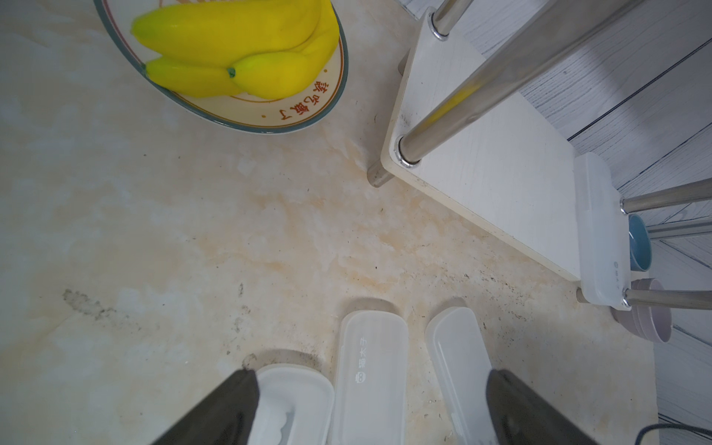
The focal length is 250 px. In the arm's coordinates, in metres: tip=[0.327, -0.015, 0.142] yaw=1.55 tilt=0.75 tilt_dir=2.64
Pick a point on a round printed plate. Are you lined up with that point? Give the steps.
Round printed plate: pixel (243, 112)
Spot straight below the gripper: (304, 325)
Offset right in the picture ≈ -0.060 m
Offset up in the picture ≈ 0.172 m
Picture right, in the arm's axes = (cos(yaw), sin(yaw)) = (cos(1.55), sin(1.55)) = (0.021, 1.000)
Picture up, in the arm's axes = (-sin(yaw), cos(yaw)) = (-1.000, 0.021)
Move = offset right × picture right + offset up × picture up = -0.060 × (0.021, 1.000) + 0.172 × (-1.000, 0.021) = (-0.173, -0.056) m
Target = tip + move = (0.327, -0.015) + (-0.173, -0.056) = (0.154, -0.071) m
Length of the move = √((-0.173)² + (-0.056)²) = 0.182 m
Lined up (within 0.02 m)? 0.182 ≥ 0.02, so no
